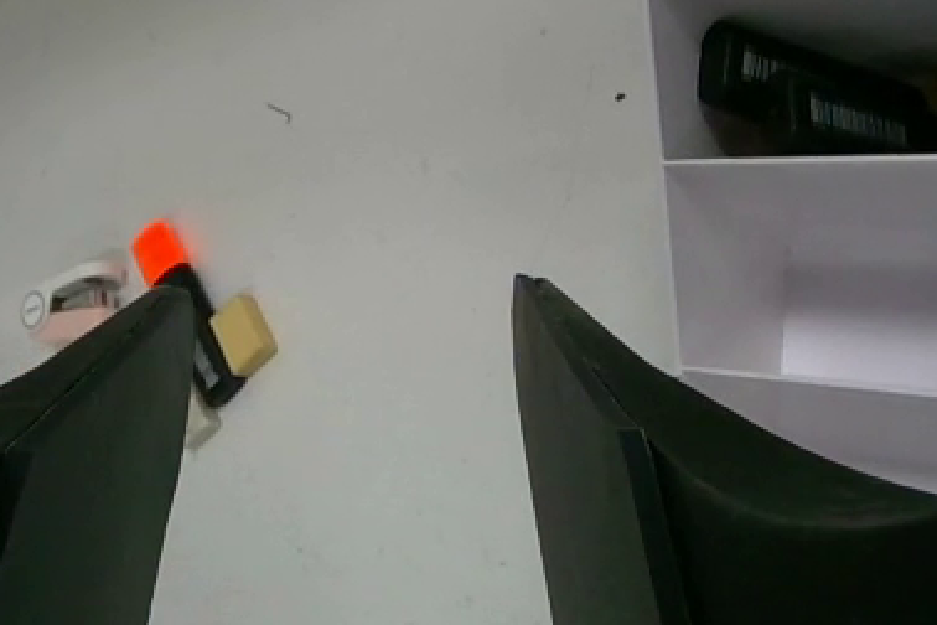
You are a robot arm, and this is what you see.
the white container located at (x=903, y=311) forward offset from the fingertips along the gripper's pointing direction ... 8.2 centimeters.
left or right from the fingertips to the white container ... Right.
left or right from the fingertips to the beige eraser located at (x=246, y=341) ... Left.
